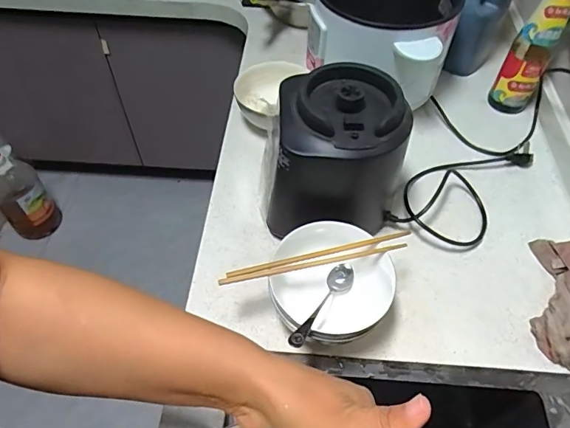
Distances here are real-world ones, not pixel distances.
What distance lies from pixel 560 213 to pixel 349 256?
398mm

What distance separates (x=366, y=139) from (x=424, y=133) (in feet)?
1.047

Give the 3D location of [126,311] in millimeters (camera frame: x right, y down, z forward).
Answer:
(-105, 64, 291)

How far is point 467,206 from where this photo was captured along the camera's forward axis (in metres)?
0.683

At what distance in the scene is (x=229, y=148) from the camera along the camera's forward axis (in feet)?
2.476

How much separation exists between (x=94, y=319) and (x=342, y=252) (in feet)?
1.022

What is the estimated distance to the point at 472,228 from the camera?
65.9cm

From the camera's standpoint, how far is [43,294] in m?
0.286

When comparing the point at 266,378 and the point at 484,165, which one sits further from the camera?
the point at 484,165

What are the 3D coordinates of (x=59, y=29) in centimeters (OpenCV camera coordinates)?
(-75.7, -62.1, 147.7)

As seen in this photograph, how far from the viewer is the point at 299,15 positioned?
0.992 m

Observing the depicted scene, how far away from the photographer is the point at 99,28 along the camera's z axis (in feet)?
4.336

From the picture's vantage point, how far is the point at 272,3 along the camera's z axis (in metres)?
0.937

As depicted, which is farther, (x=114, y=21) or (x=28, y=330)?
(x=114, y=21)

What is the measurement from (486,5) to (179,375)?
0.854 m

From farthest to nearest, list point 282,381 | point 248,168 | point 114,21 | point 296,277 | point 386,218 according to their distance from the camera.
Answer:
point 114,21 > point 248,168 > point 386,218 > point 296,277 > point 282,381

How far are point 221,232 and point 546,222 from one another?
49.8 cm

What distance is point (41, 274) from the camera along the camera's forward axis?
29.9 centimetres

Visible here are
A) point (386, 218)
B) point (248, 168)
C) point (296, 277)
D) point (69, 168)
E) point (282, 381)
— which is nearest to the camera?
point (282, 381)

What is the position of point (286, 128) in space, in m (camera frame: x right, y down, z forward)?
(0.002, -0.102, 0.528)

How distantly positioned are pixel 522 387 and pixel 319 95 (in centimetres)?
43.4

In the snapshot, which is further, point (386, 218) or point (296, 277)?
point (386, 218)

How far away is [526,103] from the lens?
820 millimetres
